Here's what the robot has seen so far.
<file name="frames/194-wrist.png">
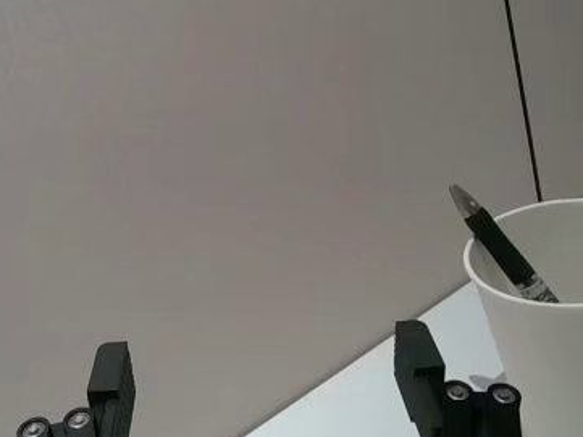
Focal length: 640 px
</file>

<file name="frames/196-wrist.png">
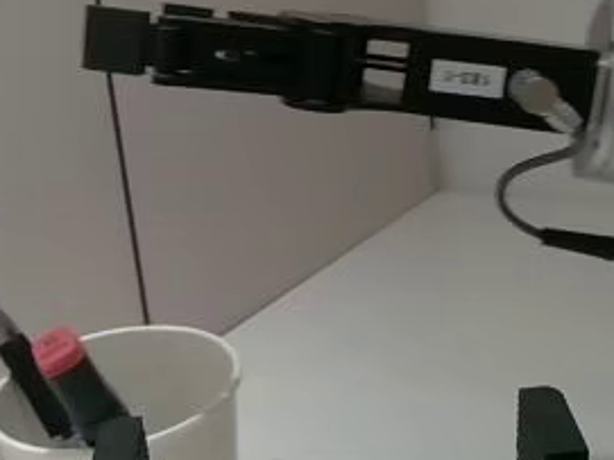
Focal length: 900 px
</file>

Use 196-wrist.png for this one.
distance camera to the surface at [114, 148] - 0.520 meters
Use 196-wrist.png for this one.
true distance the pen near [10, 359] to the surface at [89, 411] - 0.073 meters
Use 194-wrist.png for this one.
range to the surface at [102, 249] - 0.331 meters
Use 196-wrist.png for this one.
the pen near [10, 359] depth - 0.330 meters
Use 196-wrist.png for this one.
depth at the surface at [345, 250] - 0.765 meters
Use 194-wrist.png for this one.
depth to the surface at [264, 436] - 0.402 meters
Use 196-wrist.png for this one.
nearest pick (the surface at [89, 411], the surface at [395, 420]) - the surface at [89, 411]
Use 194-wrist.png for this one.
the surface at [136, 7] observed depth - 0.311 meters
